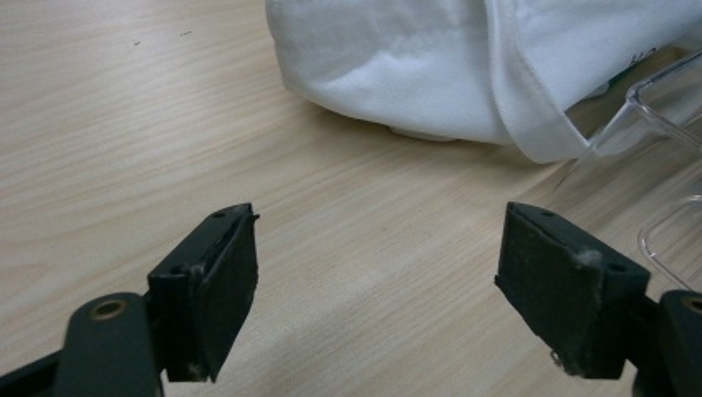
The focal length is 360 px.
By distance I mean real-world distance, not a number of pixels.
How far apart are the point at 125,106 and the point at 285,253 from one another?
0.141m

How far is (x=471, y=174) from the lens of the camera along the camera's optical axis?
19.9 centimetres

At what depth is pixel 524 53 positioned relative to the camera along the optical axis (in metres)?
0.170

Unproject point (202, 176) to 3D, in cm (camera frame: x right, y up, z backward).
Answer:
(-7.7, 1.2, -18.5)

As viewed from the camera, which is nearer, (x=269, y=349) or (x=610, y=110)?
(x=269, y=349)

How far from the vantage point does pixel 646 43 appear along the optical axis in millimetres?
185

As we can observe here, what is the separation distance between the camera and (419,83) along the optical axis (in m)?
0.182

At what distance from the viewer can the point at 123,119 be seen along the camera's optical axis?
0.674ft

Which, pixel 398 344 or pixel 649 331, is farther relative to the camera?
pixel 398 344

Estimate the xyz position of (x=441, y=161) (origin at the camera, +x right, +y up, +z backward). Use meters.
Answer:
(0.051, 0.021, -0.203)

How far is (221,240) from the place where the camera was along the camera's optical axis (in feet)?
0.259

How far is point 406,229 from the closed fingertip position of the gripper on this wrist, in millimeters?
63

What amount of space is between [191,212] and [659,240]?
9.20 inches

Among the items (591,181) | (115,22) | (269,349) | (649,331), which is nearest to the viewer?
(649,331)

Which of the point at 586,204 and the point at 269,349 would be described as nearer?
the point at 269,349

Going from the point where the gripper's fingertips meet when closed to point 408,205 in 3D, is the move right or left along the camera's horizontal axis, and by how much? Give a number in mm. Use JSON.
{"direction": "right", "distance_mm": 19}

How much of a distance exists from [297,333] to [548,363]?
10.0 cm

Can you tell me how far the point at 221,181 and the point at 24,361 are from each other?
0.331 feet

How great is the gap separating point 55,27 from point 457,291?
0.321 meters

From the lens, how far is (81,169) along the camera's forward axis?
0.597 ft

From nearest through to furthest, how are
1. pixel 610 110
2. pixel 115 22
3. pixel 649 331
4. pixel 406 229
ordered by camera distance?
pixel 649 331 → pixel 406 229 → pixel 610 110 → pixel 115 22

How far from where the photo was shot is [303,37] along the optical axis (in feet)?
0.553

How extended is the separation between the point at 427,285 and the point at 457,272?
0.052ft

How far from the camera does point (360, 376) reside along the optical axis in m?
0.133

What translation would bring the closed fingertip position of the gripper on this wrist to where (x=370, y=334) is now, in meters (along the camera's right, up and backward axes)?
(-0.002, -0.047, -0.029)

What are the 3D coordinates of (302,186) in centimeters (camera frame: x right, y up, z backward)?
(-2.5, 0.7, -18.6)

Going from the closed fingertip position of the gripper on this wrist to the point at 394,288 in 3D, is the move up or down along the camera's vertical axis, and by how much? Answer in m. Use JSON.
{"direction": "down", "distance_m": 0.031}
